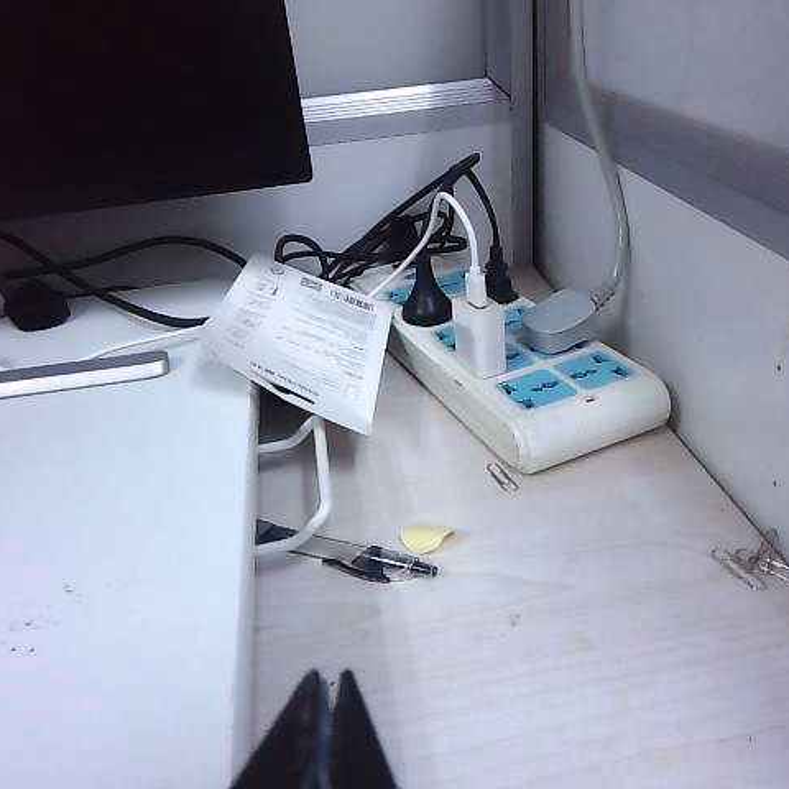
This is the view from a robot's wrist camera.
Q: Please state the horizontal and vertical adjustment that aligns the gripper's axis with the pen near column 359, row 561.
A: 1.6 cm left / 18.4 cm down
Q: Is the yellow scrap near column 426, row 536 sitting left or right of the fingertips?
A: right
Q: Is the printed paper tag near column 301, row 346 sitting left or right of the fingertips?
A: left
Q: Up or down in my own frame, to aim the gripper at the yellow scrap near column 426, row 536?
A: down
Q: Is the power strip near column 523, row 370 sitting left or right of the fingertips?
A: right
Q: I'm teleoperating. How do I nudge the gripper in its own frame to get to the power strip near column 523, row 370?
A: 7.7 cm right / 14.6 cm down / 33.7 cm forward
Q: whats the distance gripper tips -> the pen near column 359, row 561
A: roughly 28.0 cm
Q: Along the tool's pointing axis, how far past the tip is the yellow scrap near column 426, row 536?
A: roughly 22.7 cm
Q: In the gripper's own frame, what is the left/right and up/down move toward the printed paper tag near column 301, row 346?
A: 5.9 cm left / 13.3 cm down
